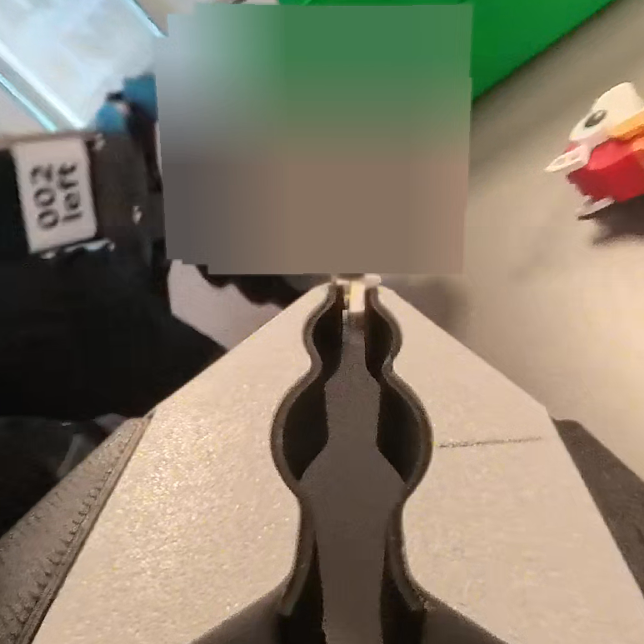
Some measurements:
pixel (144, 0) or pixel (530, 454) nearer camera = pixel (530, 454)
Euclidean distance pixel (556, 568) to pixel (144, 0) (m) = 3.251
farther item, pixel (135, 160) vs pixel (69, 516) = pixel (135, 160)
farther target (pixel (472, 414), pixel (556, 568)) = pixel (472, 414)
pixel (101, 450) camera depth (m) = 0.092
